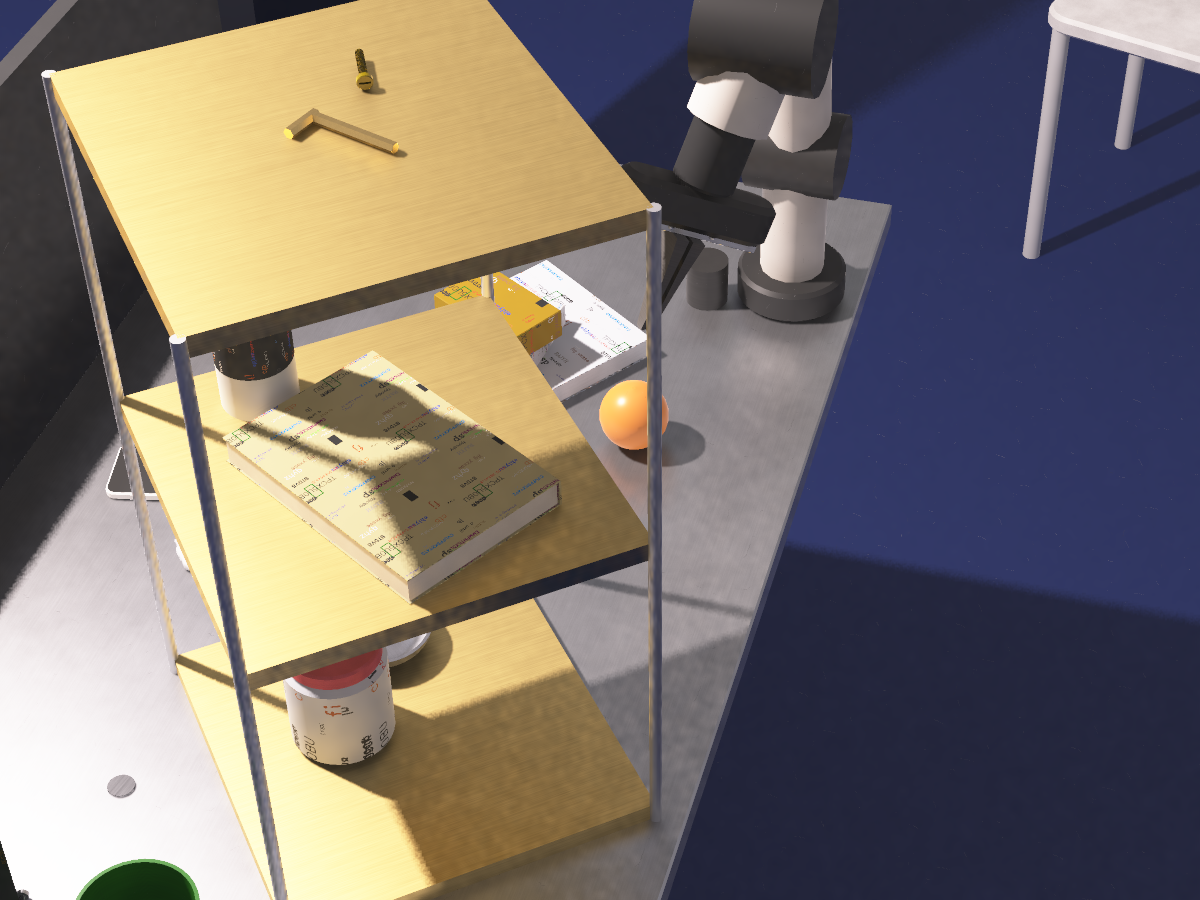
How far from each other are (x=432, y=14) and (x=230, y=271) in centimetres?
31.2

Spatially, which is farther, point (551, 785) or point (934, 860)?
point (934, 860)

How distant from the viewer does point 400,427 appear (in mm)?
1624

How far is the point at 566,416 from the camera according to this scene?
65.57 inches

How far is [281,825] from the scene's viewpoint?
1.744m

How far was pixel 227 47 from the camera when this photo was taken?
1522mm

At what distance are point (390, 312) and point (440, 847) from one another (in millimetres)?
701

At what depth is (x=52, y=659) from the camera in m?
1.904

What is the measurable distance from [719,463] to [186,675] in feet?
1.753

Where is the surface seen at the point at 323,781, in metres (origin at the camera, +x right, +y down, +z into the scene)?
(-0.221, 0.265, 1.777)

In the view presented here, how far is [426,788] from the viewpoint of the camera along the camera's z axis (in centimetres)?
176.9

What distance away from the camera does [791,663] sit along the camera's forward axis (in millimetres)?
3028

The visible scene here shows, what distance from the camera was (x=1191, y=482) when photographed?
3.284 meters

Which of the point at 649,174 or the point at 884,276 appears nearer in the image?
the point at 649,174

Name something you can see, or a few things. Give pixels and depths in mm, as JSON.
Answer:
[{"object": "bolt", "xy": [363, 75], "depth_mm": 1471}, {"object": "coin", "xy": [121, 786], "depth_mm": 1795}]

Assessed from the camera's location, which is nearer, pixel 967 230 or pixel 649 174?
pixel 649 174

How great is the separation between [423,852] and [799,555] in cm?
153.1

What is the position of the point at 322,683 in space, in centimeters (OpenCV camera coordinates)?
(-21.5, 18.1, 172.3)
